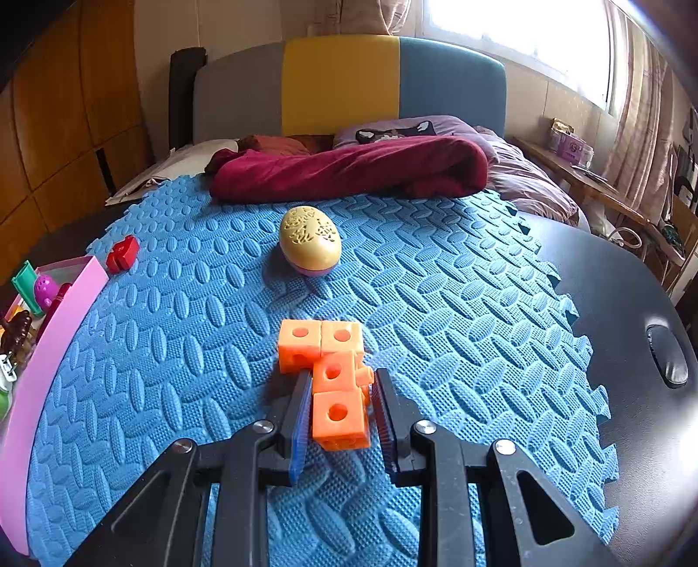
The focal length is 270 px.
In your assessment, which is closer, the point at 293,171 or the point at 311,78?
the point at 293,171

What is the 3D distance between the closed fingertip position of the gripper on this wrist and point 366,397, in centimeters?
1.9

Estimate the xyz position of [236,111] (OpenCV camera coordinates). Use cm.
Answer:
(-37.2, -67.5, 70.2)

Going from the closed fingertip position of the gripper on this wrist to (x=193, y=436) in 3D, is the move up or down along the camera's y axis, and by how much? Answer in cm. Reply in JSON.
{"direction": "down", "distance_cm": 3.0}

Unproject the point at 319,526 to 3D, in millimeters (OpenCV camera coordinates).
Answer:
(-10, 93, 83)

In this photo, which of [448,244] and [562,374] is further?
[448,244]

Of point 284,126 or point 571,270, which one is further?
point 284,126

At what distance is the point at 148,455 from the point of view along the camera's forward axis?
95mm

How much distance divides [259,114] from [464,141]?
0.800m

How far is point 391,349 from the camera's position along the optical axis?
0.479 feet

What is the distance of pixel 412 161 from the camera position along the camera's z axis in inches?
9.19

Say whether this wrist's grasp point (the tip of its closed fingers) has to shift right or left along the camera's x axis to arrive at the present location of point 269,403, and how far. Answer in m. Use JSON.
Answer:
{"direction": "left", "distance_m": 0.038}

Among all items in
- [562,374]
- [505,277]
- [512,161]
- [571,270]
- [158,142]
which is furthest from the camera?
[158,142]

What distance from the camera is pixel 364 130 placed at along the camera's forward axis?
626 millimetres

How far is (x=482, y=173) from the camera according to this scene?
230 millimetres

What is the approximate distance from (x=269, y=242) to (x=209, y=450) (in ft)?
0.581

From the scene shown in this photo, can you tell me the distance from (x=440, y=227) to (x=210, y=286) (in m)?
0.207

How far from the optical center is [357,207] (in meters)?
0.257

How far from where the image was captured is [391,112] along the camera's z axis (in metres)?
0.670

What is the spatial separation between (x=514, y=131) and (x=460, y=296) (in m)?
1.234

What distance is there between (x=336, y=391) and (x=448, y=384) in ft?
0.211

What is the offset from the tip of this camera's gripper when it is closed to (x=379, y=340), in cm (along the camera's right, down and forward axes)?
(2.0, -1.6, 2.1)

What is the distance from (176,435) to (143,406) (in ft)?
0.102

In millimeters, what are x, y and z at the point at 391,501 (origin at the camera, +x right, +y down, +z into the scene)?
(21, 85, 91)

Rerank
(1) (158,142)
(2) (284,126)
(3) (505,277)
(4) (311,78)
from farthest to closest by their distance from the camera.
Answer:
(1) (158,142) > (2) (284,126) > (4) (311,78) > (3) (505,277)

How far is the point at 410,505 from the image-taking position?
0.089 metres

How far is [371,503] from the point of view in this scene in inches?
3.56
